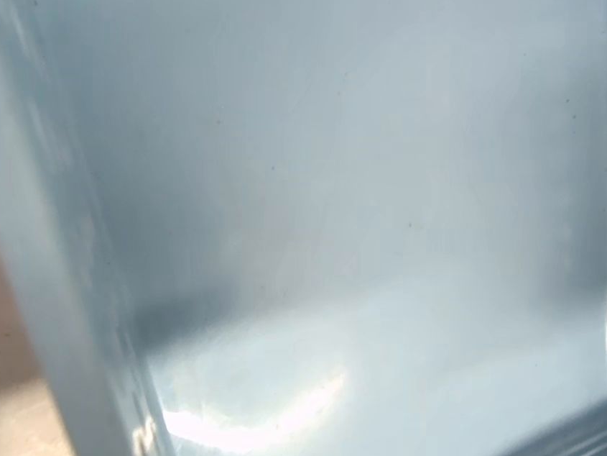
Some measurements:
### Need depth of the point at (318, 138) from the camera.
0.149 m

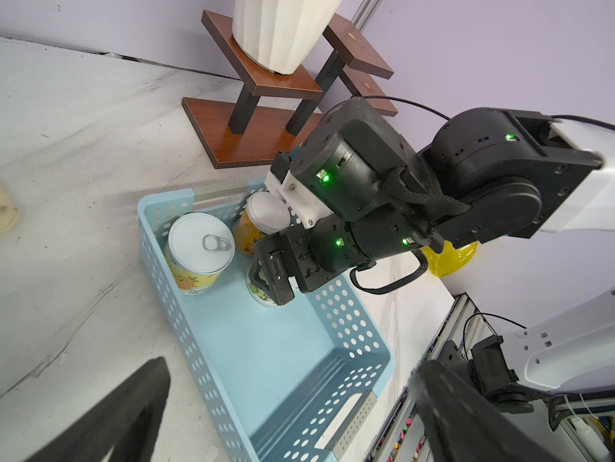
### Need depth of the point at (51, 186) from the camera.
0.289 m

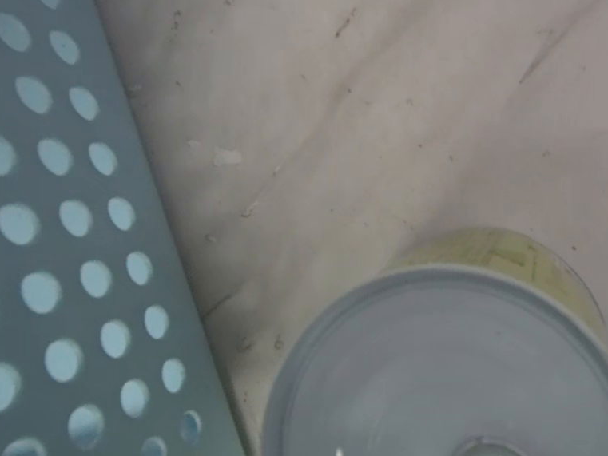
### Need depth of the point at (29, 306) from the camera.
0.133 m

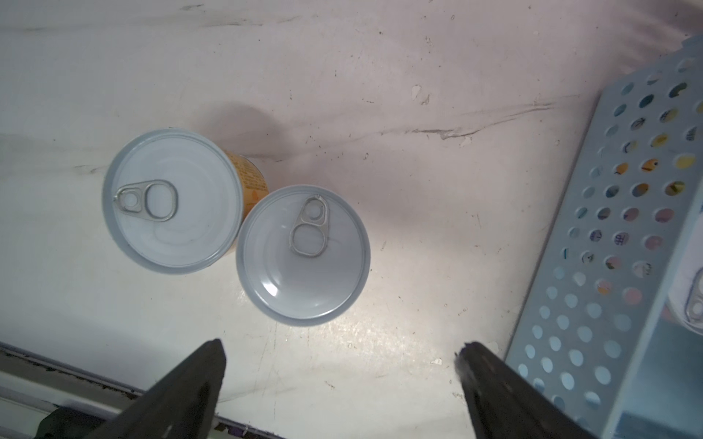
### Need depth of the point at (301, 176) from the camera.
0.195 m

